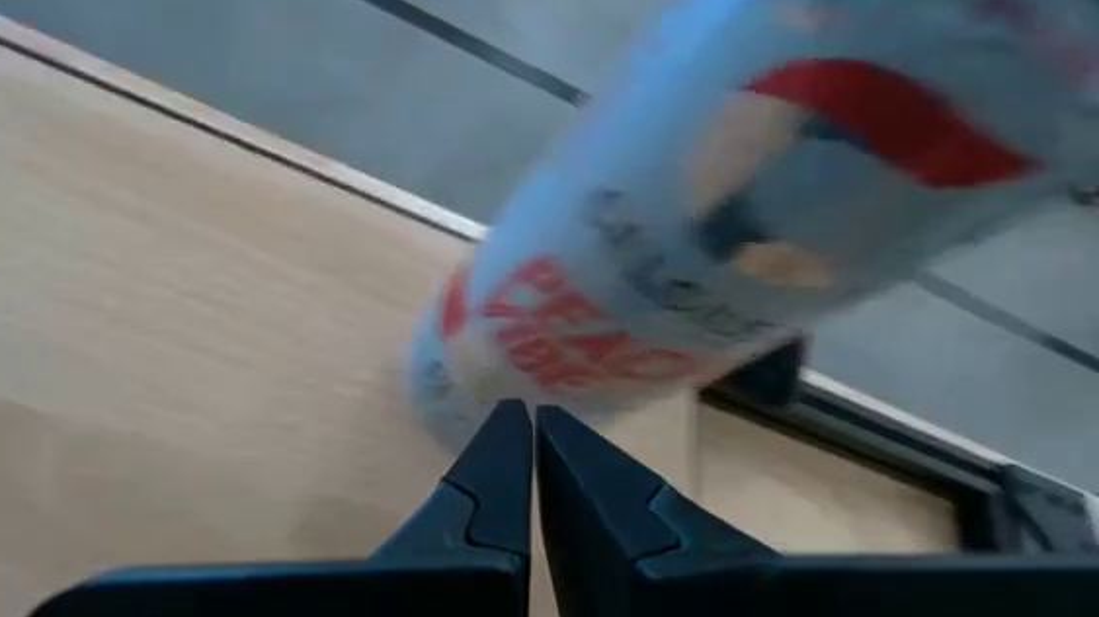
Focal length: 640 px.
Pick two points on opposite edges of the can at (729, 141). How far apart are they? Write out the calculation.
Physical span ≈ 5.1 cm
Edges: (663, 16), (823, 316)
Apparent span = √((823 − 663)² + (316 − 16)²) = 340 px
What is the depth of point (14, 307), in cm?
15.0
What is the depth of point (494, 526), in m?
0.06
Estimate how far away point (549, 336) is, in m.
0.12
